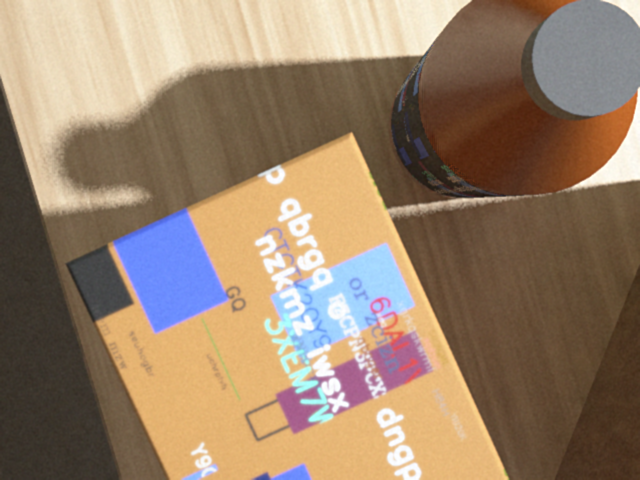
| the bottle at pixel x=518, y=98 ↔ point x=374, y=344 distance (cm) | 13.1 |
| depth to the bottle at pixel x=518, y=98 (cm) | 26.2 |
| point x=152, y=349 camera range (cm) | 15.4 |
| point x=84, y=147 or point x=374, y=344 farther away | point x=84, y=147 |
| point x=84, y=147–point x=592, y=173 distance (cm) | 24.7 |
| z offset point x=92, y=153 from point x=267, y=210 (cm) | 28.5 |
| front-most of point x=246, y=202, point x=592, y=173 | point x=246, y=202 |
